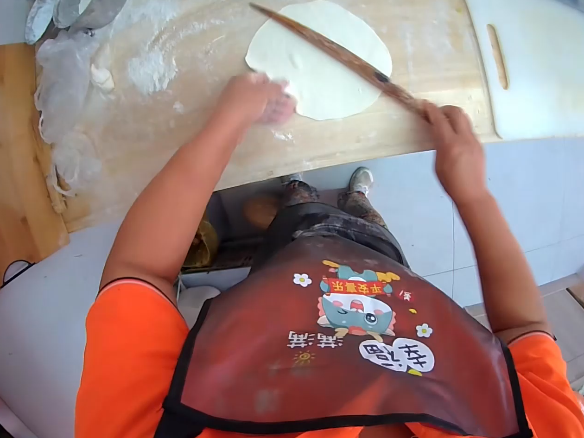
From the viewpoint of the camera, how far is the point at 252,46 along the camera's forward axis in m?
0.395

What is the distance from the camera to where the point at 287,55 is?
393mm

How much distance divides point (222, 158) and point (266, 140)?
123mm

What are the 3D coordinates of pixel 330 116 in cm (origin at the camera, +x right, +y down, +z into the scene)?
(5.7, -15.8, 41.5)

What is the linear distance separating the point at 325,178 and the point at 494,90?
2.822 feet

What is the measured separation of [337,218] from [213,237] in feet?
2.658

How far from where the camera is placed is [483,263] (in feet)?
1.076

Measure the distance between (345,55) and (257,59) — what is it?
0.460ft

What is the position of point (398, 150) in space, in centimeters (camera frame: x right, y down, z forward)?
(17.2, -11.4, 43.3)

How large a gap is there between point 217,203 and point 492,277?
122.6 centimetres

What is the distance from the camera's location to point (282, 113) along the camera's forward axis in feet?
1.358

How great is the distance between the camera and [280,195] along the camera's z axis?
113.4cm

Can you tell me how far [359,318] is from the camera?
0.247m

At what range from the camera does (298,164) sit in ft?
1.481

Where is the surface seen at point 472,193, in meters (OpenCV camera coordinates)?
(0.239, -0.036, 0.324)

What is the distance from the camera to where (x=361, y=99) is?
1.319 ft

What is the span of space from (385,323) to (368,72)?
34.0cm

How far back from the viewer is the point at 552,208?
40.59 inches
